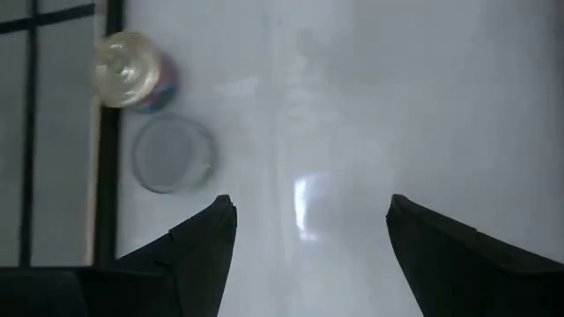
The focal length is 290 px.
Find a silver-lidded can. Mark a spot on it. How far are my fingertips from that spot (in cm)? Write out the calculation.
Where the fingertips would meet: pixel (311, 211), depth ~ 11.0 cm
Silver-lidded can: pixel (129, 72), depth ~ 30.2 cm
Ahead = object depth - fingertip depth = 30.2 - 11.0 = 19.2 cm
Right of the fingertips ~ -17.6 cm
Down from the fingertips ~ -11.4 cm
Straight-line distance = sqrt(ahead**2 + right**2 + down**2) = sqrt(19.2**2 + (-17.6)**2 + (-11.4)**2) = 28.4 cm
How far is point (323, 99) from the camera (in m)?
0.298
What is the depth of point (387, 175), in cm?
27.7
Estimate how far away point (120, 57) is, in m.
0.304
